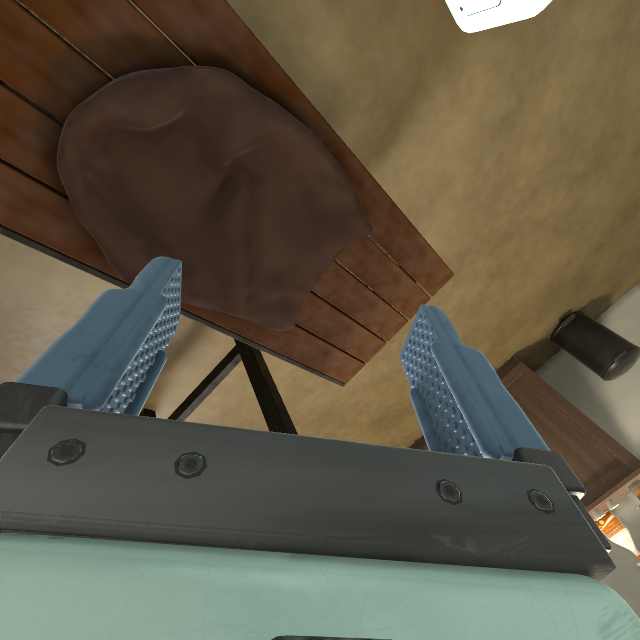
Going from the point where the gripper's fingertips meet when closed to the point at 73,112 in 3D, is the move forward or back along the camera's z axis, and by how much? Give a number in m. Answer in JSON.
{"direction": "forward", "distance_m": 0.251}

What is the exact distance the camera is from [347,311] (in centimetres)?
80.5

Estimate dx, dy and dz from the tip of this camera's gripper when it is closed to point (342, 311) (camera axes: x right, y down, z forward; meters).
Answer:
(0.058, -0.016, 0.664)

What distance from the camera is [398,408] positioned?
206.5cm

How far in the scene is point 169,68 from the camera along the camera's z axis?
0.42 meters

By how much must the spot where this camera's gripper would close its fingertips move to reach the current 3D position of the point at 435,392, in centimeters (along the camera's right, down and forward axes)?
(4.8, 2.8, -2.5)

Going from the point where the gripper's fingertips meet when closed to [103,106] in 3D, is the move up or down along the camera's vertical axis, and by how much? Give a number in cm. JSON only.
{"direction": "up", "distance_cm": 22.6}

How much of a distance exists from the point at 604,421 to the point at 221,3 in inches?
106.10

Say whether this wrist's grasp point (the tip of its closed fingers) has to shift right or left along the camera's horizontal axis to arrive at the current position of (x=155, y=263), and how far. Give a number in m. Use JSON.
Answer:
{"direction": "left", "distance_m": 0.050}

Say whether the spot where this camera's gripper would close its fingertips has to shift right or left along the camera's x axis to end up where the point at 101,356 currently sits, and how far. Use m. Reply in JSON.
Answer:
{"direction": "left", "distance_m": 0.043}

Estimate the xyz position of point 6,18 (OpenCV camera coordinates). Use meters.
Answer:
(-0.310, -0.299, 0.368)

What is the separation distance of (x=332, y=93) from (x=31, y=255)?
84.9cm

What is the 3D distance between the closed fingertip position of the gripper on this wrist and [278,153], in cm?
45.0

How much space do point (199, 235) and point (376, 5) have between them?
0.77m

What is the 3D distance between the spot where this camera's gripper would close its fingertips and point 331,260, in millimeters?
564

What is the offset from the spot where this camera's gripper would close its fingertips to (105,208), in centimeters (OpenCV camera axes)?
(-26.4, -13.9, 31.9)

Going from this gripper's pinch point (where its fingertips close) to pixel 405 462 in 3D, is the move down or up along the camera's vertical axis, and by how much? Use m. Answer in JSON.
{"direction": "down", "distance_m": 0.029}

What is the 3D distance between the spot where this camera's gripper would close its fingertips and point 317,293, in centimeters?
58.9

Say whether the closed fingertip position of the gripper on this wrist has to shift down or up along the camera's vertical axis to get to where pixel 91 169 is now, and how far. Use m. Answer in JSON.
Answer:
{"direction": "up", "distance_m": 0.176}

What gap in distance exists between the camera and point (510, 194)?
144.2cm
